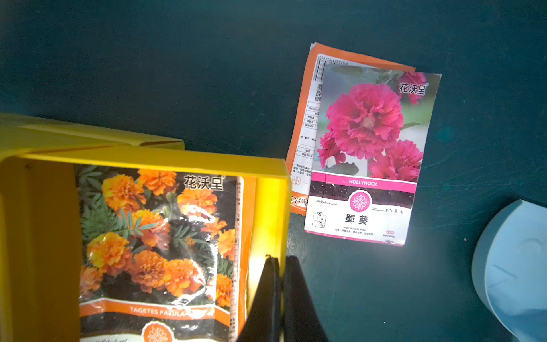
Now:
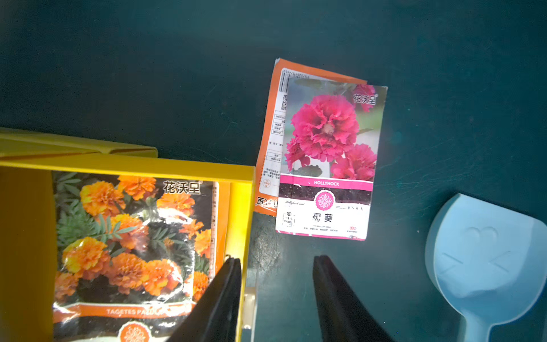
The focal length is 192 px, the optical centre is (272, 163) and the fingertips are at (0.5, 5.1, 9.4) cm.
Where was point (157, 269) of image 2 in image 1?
[179, 269]
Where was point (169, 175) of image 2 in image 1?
[191, 169]
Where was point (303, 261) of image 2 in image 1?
[332, 263]
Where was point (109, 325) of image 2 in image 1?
[133, 322]
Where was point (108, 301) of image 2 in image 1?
[131, 299]
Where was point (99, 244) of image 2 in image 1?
[122, 240]
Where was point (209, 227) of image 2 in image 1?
[233, 226]
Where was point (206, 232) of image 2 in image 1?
[230, 232]
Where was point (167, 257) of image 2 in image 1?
[189, 257]
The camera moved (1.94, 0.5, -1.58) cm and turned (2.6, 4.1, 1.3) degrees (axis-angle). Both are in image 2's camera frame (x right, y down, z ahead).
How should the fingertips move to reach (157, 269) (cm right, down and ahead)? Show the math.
Same point in image 1: (179, 269)
Lens distortion: small
With the camera's turn undone = (179, 269) rotated by (-2.6, -4.1, -1.3) degrees = (161, 288)
Shift in y = 288 - 269 = 19 px
Pixels from centre = 288 - 163 = 125 px
Depth = (focal length * move down - pixels from centre * move ahead) / shift = (192 * 0.5 - 125 * (-1.58)) / 19 = (96 - (-197.5)) / 19 = 293.5 / 19 = 15.4 cm
Right of the camera ~ -9.2 cm
Down from the camera ~ 7.9 cm
Offset = (right, down, depth) - fingertips = (-9.2, 7.9, 15.4) - (0.5, 5.1, 9.4) = (-9.7, 2.8, 6.0) cm
If I closed now, would that point be between the fingertips? no
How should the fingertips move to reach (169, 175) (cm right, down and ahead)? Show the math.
Same point in image 1: (191, 169)
Lens distortion: small
With the camera's turn undone = (191, 169) rotated by (-2.6, -4.1, -1.3) degrees = (174, 180)
Shift in x = 174 - 169 = 5 px, too small to triangulate
Depth by eye ~ 11.6 cm
Right of the camera = (x - centre x) * depth / focal length = (169 - 272) * 11.6 / 192 = -6.2 cm
Down from the camera = (y - centre y) * depth / focal length = (175 - 163) * 11.6 / 192 = 0.7 cm
Offset = (right, down, depth) - fingertips = (-6.2, 0.7, 11.6) - (0.5, 5.1, 9.4) = (-6.7, -4.4, 2.2) cm
If I closed now, would that point be between the fingertips? no
